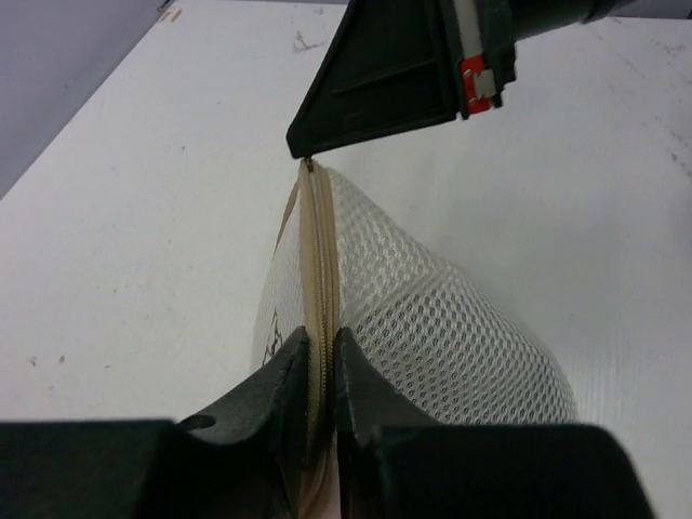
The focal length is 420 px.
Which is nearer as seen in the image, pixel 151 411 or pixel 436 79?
pixel 436 79

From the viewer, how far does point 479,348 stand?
18.3cm

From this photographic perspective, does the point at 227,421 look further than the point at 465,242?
No

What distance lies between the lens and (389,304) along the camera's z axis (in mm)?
162

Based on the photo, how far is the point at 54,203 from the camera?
46.1cm

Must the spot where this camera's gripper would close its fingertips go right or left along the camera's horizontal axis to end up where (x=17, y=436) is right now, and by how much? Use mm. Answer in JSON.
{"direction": "left", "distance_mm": 18}

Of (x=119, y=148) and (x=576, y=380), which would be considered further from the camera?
(x=119, y=148)

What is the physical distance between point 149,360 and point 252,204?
0.557 feet

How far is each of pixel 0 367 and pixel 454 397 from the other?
40.6 cm

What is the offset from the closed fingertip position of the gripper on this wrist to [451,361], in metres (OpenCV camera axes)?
(0.049, 0.016, 0.024)

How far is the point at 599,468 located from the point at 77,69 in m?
0.725

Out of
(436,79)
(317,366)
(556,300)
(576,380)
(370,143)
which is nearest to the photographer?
(317,366)

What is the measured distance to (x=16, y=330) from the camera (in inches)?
15.16

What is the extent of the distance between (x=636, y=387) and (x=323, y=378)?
0.852ft

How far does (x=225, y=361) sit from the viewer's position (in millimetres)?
340

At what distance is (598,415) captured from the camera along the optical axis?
0.279 m

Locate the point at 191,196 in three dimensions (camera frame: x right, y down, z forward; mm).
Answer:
(-167, -69, 436)

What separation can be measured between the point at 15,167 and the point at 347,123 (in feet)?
1.704

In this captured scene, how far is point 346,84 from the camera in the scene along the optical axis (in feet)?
0.603

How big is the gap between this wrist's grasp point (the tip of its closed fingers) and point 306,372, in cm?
2.8

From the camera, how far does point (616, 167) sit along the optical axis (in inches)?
14.68

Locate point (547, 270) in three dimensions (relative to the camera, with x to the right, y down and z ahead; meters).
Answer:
(0.156, 0.006, 0.335)

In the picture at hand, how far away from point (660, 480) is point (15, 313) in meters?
0.535

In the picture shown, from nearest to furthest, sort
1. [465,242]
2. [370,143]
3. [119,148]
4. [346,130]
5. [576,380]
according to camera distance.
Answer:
1. [346,130]
2. [576,380]
3. [465,242]
4. [370,143]
5. [119,148]

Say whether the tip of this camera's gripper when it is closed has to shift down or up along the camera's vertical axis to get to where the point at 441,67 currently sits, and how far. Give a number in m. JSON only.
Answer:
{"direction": "up", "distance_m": 0.100}

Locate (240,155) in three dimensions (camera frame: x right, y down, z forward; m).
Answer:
(-0.122, -0.117, 0.455)

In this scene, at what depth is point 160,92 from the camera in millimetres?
535
